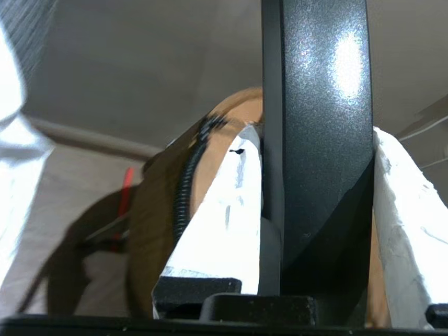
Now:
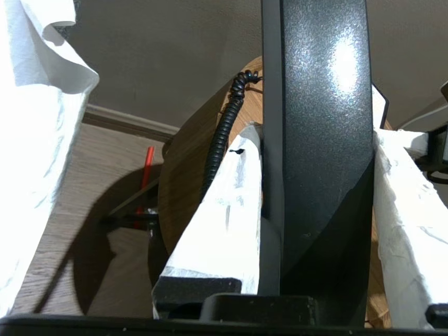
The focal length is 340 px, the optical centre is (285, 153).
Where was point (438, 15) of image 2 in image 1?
[410, 49]
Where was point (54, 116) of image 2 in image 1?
[5, 187]
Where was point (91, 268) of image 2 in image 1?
[65, 295]
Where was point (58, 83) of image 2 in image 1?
[11, 153]
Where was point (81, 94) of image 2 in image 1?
[39, 158]
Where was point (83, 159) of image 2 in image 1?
[58, 182]
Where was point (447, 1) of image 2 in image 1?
[418, 36]
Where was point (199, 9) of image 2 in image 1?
[174, 43]
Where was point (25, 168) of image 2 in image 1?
out of view
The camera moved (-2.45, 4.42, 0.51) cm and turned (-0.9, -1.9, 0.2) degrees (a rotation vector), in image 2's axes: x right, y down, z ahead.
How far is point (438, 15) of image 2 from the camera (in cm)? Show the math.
Match in image 1: (410, 49)
Lens distortion: small
With the camera's turn undone = (410, 49) rotated by (0.9, 1.9, -0.2) degrees = (423, 41)
Parallax in y = 41 - 15 = 26 px
Pixels from centre = 41 - 153 = -112 px
Depth = (focal length * move down - pixels from centre * move ahead) / parallax = (340 * 4.42 - (-112) * 0.51) / 26 = (1502.8 - (-57.12)) / 26 = 1559.92 / 26 = 60.0 cm
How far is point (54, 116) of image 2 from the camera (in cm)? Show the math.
Match in image 1: (5, 187)
Lens distortion: too large to triangulate
Estimated depth ≈ 22.2 cm
